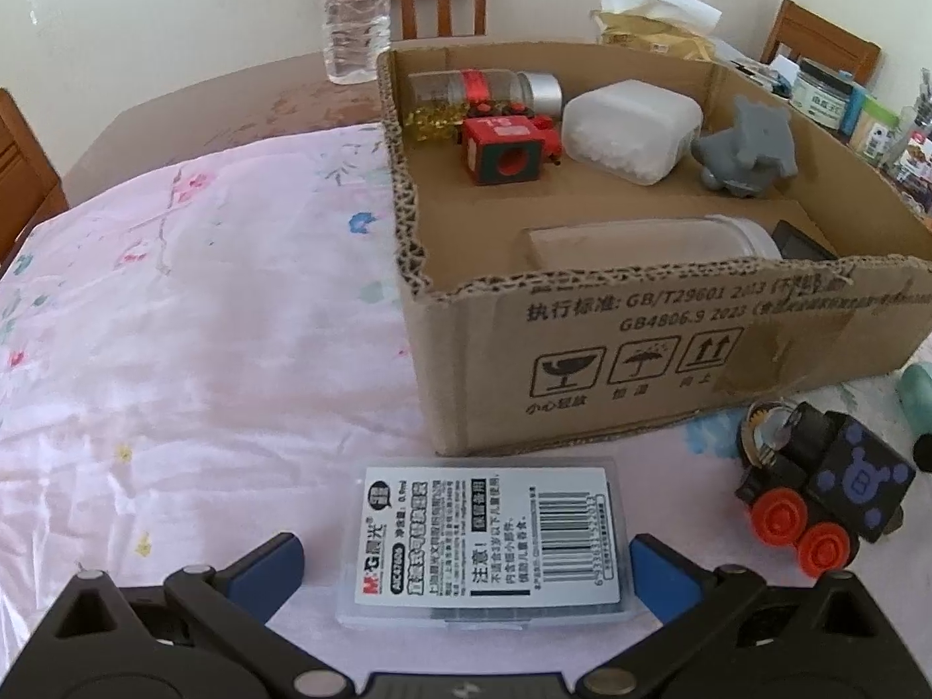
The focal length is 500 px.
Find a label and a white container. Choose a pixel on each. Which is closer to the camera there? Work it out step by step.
Label: at (446, 537), depth ≈ 14.4 cm
White container: at (634, 130), depth ≈ 22.2 cm
Depths: 14.4 < 22.2
Answer: label
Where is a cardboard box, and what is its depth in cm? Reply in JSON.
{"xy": [528, 357], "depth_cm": 12.3}
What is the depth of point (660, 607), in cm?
11.2
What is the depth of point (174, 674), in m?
0.054
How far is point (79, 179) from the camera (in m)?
0.324
